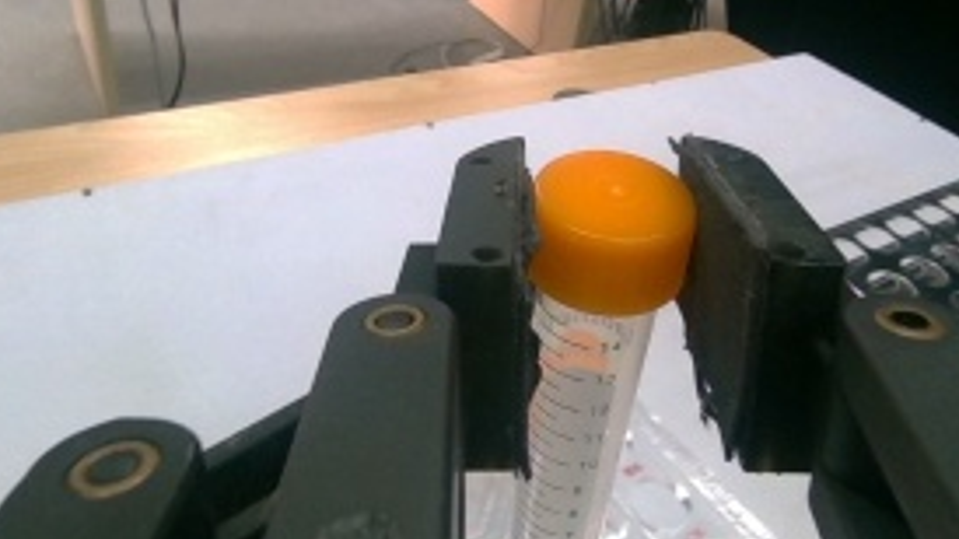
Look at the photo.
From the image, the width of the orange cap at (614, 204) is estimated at 19 millimetres.
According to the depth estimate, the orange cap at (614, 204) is 100 millimetres from the camera.
